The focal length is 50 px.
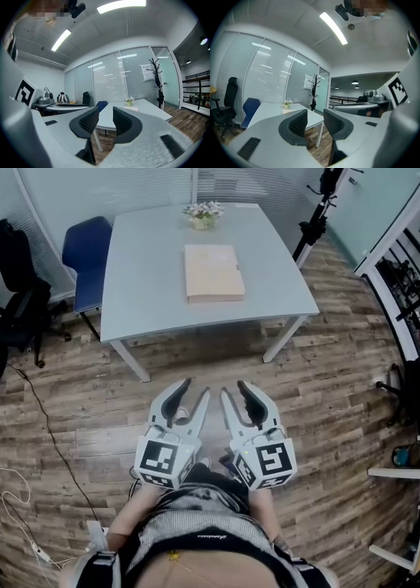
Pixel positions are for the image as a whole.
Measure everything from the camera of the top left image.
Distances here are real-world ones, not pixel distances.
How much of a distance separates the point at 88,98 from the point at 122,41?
7.747 ft

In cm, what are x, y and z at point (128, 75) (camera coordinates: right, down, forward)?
(64.5, -20.4, 132.4)

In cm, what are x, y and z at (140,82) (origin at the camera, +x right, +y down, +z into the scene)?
(95.6, -0.7, 117.9)

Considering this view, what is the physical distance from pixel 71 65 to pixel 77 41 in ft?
4.46

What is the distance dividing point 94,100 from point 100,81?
2.264 feet

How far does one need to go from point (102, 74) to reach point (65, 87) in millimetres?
2533

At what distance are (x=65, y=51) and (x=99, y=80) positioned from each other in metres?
2.99

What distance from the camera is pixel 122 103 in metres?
1.20

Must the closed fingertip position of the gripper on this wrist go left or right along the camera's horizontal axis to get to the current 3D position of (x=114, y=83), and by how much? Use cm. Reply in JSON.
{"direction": "right", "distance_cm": 27.1}

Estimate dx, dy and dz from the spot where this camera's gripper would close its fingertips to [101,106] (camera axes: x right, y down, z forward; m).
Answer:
(-0.091, 0.617, 1.167)

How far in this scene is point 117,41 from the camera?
4.989 ft

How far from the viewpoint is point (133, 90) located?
1.23m

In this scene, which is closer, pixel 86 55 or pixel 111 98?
pixel 111 98

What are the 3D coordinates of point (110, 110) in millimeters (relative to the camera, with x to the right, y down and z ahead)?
(87, 527, 855)

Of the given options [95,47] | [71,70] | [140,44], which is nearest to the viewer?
[140,44]

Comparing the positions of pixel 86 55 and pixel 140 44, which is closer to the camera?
pixel 140 44

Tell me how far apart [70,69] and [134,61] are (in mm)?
2956

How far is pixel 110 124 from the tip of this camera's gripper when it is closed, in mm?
543

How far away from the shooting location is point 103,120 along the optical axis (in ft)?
1.81

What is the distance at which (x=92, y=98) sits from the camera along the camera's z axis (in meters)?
1.67

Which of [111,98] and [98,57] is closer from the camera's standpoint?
[111,98]

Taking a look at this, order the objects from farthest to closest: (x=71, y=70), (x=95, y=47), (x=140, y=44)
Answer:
(x=71, y=70), (x=95, y=47), (x=140, y=44)

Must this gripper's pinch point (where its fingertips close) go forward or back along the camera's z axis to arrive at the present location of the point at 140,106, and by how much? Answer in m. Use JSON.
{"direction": "forward", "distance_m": 0.645}

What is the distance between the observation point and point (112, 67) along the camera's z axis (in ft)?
4.96

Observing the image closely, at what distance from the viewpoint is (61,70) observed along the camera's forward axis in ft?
8.34

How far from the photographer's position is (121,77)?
4.563 feet

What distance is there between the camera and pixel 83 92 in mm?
1834
